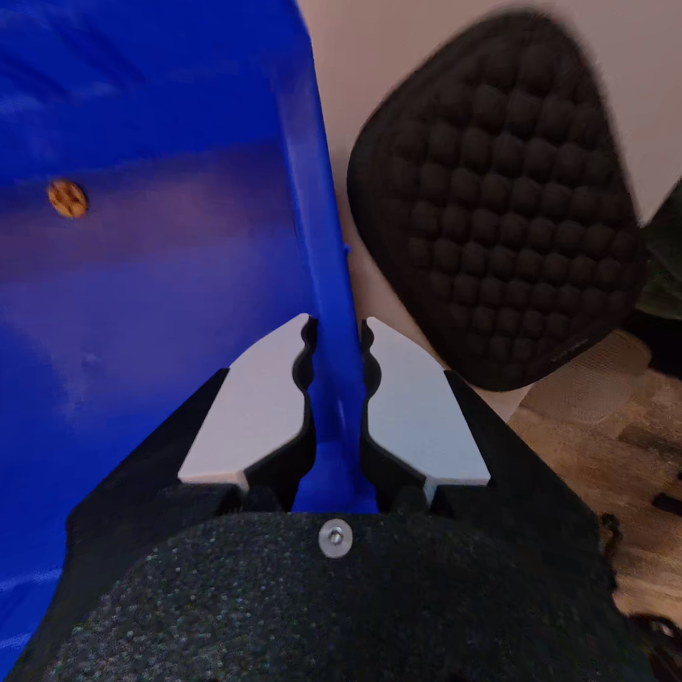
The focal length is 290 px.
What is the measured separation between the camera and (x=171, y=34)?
73 mm

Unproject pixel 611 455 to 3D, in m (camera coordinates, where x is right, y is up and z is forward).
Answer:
(1.178, -0.497, 1.246)

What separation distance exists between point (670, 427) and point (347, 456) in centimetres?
179.1

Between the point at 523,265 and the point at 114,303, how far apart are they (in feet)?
0.737

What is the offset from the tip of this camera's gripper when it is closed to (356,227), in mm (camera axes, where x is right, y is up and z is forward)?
(10, 53, 14)

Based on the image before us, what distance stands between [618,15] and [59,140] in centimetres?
25.0

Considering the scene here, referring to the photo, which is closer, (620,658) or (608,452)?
(620,658)

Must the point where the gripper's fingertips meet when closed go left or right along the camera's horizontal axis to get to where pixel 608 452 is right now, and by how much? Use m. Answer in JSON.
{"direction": "right", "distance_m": 1.160}

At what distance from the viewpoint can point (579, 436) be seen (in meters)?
1.195

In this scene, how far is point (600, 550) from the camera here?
53.94 inches

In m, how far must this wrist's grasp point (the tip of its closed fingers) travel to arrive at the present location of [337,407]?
0.042

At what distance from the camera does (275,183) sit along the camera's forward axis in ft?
0.468

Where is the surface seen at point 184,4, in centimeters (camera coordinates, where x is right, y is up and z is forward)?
(-3.7, 7.8, 6.7)

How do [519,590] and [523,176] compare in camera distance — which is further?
[523,176]

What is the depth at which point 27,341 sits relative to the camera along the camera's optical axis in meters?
0.159

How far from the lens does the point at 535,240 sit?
0.151 metres

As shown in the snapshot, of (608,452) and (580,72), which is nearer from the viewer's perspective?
(580,72)

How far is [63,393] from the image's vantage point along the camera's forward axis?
0.559 ft

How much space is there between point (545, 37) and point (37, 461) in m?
0.353

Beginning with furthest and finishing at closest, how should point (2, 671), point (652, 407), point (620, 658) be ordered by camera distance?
point (652, 407) > point (2, 671) > point (620, 658)

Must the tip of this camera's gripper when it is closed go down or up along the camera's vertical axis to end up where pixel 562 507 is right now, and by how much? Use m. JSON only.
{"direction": "down", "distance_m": 0.043}

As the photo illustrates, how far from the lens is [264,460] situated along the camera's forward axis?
6.5 centimetres

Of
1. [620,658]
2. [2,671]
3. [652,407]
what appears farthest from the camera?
[652,407]

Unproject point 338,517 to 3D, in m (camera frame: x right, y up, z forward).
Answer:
(0.000, -0.032, 0.052)

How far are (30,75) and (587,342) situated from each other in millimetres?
265

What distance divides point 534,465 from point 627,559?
2.339m

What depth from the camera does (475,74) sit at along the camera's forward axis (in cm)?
12.3
